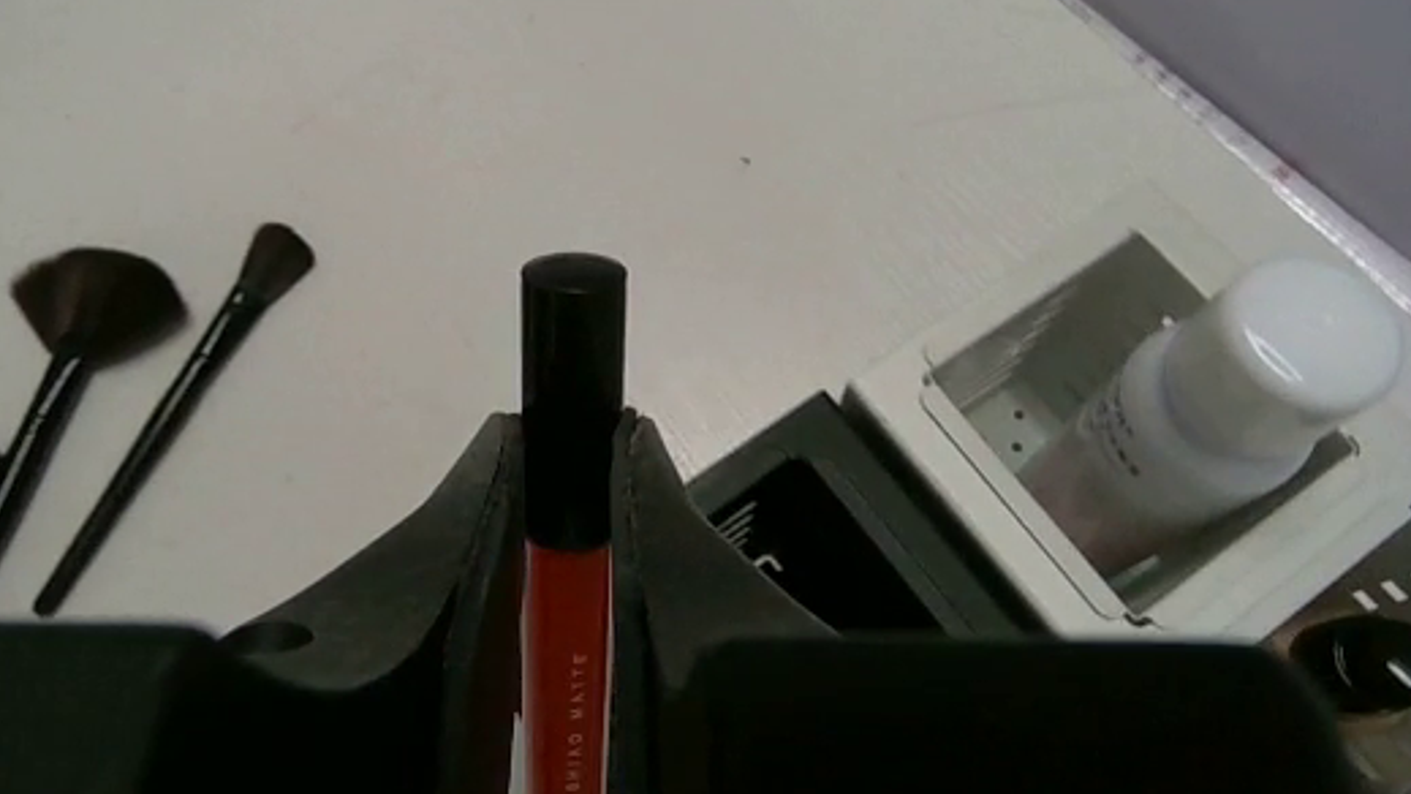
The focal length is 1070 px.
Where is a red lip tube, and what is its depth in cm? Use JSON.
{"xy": [575, 295], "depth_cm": 13.2}
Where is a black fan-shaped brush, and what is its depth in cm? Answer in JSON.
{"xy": [96, 308], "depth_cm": 42.3}
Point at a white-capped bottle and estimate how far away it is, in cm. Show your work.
Pixel: (1222, 403)
Edges: (1156, 335), (1280, 483)
Size in pixels = √((1280 − 1156)² + (483 − 335)²) = 193 px
Real size ≈ 4.2 cm
Distance = focal length × real size ÷ size in pixels = 1070 × 4.2 ÷ 193 = 23.3 cm
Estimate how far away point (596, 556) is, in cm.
14.7
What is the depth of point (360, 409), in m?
0.414
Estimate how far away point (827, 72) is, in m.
0.470
